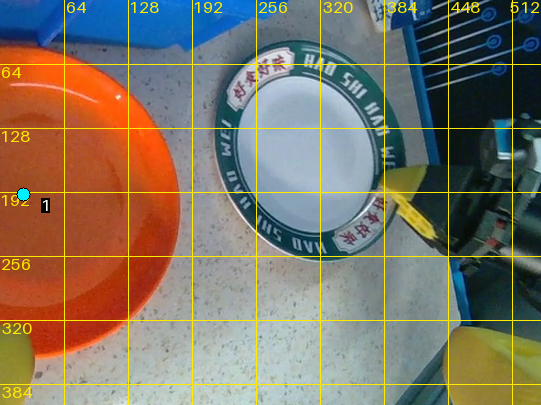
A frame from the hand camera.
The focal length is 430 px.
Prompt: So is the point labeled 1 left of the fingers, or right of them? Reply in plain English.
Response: Left.

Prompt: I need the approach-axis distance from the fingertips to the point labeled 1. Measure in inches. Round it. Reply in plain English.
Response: The point labeled 1: 5 inches.

